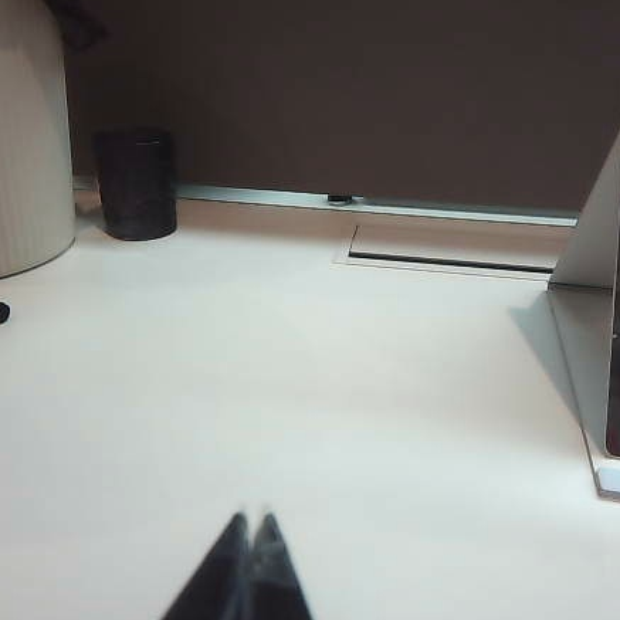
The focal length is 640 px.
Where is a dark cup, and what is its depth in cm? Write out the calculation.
Location: (138, 179)
Endpoints: (131, 130), (141, 238)
Size in pixels = sqrt((141 - 131)^2 + (238 - 130)^2) = 108 px
Physical size: about 10.9 cm
Distance from the camera = focal length * physical size / size in pixels = 640 * 10.9 / 108 = 64.6 cm
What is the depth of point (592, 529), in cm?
32.2
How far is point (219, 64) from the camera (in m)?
0.696
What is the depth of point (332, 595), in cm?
28.5
